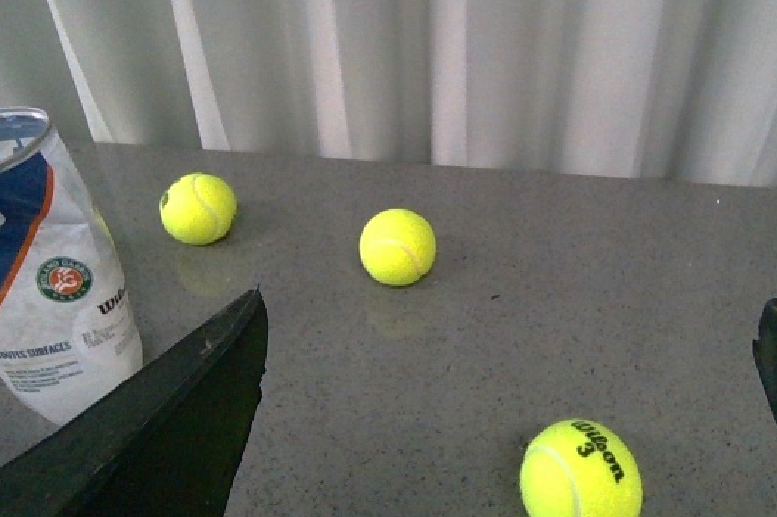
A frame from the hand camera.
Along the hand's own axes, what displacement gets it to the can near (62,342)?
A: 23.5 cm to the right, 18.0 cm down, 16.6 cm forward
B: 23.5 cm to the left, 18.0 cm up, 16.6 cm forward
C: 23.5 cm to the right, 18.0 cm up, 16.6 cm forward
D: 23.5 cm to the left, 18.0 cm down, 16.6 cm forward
D

